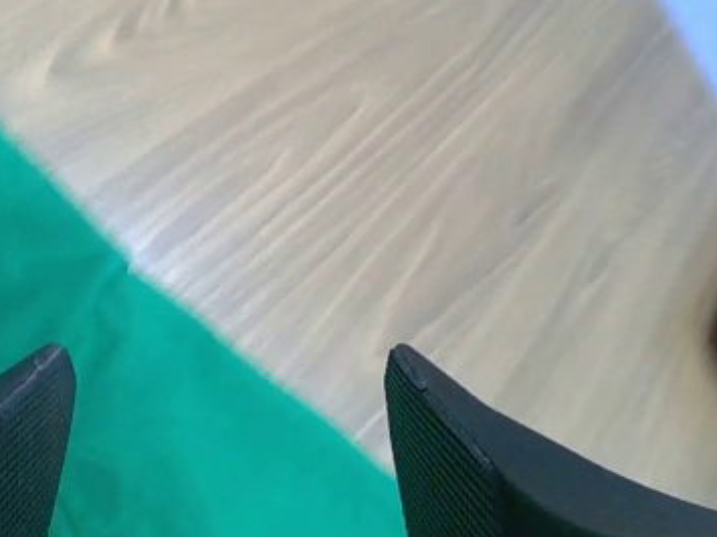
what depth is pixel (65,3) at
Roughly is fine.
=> roughly 0.30 metres
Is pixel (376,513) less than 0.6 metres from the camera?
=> yep
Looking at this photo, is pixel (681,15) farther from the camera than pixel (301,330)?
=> yep
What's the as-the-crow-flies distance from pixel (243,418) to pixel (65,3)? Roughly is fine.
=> roughly 0.18 metres
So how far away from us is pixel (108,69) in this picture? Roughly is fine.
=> roughly 0.30 metres
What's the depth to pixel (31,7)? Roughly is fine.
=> roughly 0.29 metres
